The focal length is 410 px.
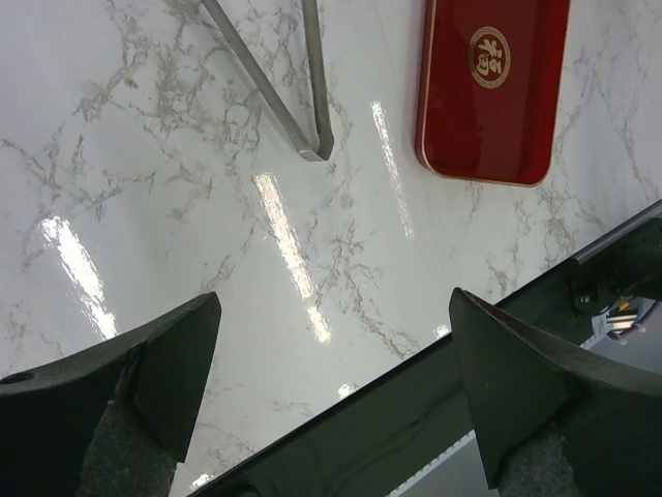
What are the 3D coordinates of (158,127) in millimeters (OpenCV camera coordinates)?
(-121, -82, 273)

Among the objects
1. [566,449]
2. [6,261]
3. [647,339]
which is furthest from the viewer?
[647,339]

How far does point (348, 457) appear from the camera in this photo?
0.377 metres

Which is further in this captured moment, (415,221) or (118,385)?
(415,221)

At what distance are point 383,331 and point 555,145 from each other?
0.286 m

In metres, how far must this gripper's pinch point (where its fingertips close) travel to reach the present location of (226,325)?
0.188

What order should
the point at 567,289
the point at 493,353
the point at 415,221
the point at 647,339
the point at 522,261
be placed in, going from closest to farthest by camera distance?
the point at 493,353
the point at 415,221
the point at 522,261
the point at 567,289
the point at 647,339

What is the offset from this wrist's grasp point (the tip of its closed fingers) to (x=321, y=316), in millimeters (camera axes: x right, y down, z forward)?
(-12, 38, 199)

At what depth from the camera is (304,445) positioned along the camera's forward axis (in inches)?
13.99

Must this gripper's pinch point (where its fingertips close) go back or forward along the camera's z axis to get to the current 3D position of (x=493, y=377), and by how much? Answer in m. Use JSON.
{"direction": "back", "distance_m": 0.042}

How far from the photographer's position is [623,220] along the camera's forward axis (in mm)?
526

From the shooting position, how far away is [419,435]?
1.350 ft

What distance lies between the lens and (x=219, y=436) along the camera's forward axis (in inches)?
12.71

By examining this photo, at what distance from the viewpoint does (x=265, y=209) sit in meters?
0.313

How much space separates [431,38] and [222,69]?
0.577ft

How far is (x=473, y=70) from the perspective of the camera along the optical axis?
0.379m

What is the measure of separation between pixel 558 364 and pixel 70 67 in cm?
29.8

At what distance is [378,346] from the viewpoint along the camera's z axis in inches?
14.91

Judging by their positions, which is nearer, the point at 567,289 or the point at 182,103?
the point at 182,103

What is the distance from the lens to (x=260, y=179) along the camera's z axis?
0.308 m

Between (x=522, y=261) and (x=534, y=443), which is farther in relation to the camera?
(x=522, y=261)

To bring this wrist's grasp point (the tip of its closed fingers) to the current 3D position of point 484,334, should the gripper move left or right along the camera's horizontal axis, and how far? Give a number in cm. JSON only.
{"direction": "right", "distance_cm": 4.3}

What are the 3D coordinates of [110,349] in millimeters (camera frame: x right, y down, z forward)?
(-51, 23, 91)

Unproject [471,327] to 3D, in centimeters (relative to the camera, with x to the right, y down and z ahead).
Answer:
(4.1, 2.4, 12.5)

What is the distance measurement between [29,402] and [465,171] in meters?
0.388

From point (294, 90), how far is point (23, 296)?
231 millimetres

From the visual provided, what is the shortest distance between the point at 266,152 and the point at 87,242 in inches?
5.39
